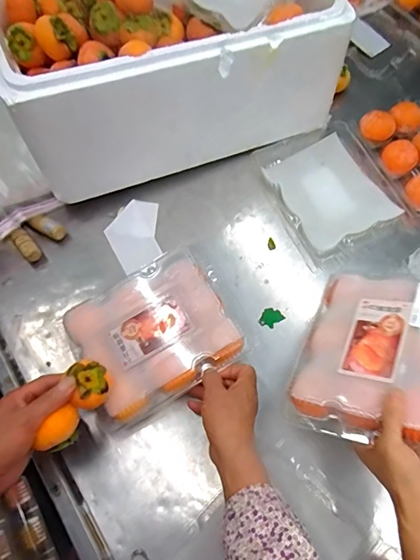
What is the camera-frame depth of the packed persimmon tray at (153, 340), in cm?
52.8
